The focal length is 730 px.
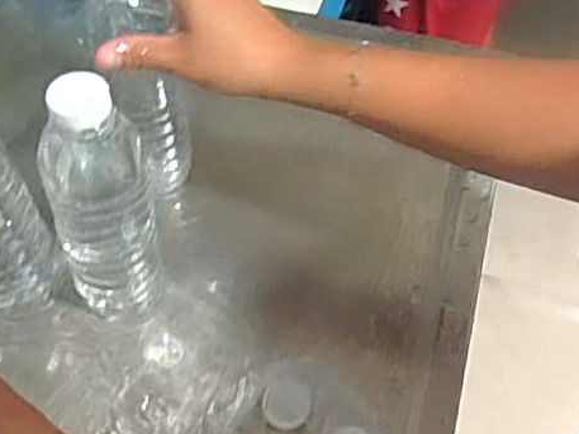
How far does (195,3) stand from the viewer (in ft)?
1.43

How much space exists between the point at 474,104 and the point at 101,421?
12.47 inches

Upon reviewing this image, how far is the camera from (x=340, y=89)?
43.2cm

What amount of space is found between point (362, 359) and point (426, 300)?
2.66 inches

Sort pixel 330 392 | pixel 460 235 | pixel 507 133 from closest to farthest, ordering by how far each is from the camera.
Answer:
pixel 507 133 < pixel 330 392 < pixel 460 235

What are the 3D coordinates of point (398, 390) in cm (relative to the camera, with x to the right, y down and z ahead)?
(7.5, 11.7, 50.2)

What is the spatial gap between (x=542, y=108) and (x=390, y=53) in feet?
0.30

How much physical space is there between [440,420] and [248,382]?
0.13m

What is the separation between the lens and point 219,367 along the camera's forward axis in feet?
1.70

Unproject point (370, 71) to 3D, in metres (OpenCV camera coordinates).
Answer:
(0.048, -0.086, 0.428)

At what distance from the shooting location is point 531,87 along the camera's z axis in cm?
41.2

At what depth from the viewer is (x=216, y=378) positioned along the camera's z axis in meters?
0.51

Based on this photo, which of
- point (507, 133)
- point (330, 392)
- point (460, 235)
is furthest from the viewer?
point (460, 235)

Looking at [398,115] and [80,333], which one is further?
[80,333]

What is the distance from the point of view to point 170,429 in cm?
49.2

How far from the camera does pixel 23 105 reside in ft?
2.22

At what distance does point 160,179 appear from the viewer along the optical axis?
1.873 feet

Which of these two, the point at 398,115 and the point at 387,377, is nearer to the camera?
the point at 398,115

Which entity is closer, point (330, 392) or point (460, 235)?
point (330, 392)

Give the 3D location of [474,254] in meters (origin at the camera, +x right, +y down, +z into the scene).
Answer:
(0.141, 0.029, 0.556)

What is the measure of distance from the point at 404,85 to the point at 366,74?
0.02m

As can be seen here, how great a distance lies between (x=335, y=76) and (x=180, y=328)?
0.707 ft

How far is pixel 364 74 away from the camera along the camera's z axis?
1.405ft
